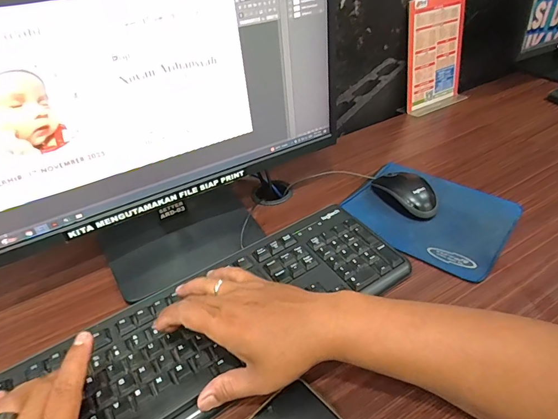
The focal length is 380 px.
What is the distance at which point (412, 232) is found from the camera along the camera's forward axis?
0.500 meters

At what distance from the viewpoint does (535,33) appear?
74.5cm

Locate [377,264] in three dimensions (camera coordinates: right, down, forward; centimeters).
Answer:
(11.6, 6.4, 44.5)

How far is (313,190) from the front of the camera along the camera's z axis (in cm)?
59.6

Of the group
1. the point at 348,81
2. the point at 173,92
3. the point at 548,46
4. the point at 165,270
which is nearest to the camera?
the point at 173,92

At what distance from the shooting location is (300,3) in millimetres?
439

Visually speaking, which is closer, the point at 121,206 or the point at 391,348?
the point at 391,348

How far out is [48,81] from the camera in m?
0.361

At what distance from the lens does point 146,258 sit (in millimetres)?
502

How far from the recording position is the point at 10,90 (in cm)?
35.2

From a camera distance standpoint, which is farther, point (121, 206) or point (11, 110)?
point (121, 206)

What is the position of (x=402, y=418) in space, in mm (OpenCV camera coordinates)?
(106, 180, 329)

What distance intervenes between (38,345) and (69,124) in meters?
0.239

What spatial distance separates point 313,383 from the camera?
36.6 cm

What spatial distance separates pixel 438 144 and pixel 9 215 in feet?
2.091

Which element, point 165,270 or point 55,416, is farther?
point 165,270

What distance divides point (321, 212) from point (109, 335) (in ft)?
0.941

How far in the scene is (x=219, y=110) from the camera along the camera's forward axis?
0.454 meters

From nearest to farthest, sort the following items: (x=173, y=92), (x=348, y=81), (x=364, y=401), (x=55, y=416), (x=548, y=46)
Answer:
(x=55, y=416) < (x=364, y=401) < (x=173, y=92) < (x=348, y=81) < (x=548, y=46)

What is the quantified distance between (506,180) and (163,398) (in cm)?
59.9

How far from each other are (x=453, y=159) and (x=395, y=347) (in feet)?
1.568

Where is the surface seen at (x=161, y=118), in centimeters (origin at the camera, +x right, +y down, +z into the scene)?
(-12.9, -10.1, 43.0)

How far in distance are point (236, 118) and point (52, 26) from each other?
0.200 metres
